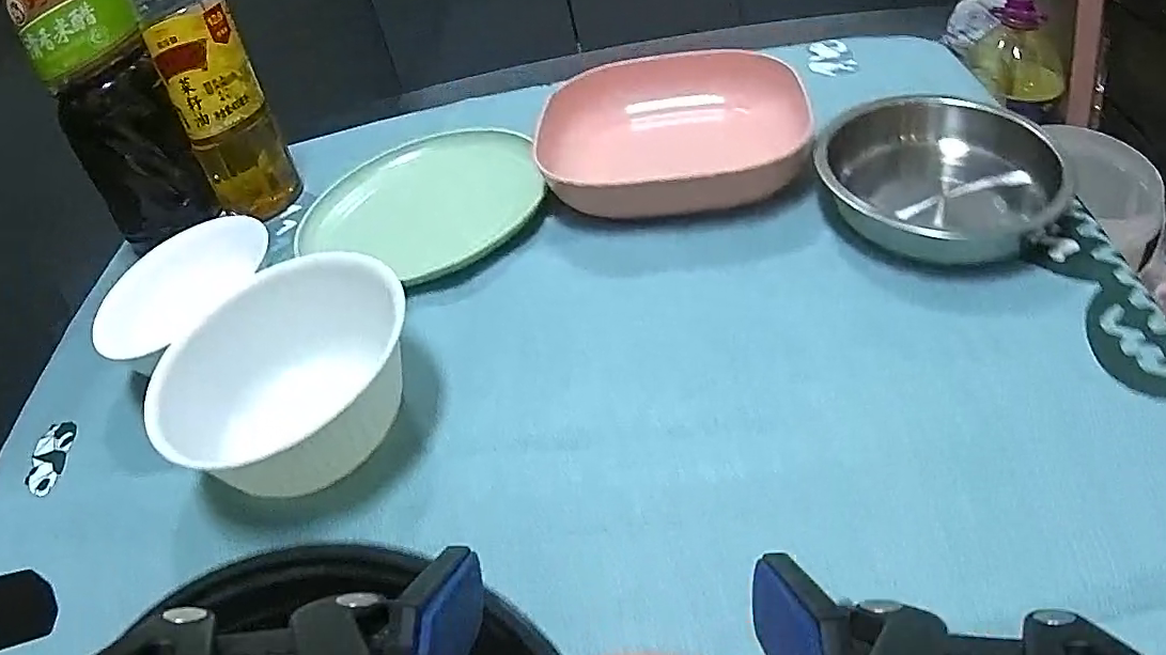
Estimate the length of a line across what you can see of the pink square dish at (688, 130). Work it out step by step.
Actual size ≈ 14.1 cm
Opposite edges: (533, 149), (810, 119)
Size in pixels = sqrt((810 - 533)^2 + (149 - 119)^2) = 279 px
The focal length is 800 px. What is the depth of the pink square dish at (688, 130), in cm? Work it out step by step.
Distance from the camera = focal length * actual size / size in pixels = 800 * 14.1 / 279 = 40.4 cm
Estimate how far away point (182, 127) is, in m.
0.434
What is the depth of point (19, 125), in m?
0.500
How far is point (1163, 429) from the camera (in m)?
0.237
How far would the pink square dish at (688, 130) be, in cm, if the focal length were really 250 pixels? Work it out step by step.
Distance from the camera = focal length * actual size / size in pixels = 250 * 14.1 / 279 = 12.6 cm
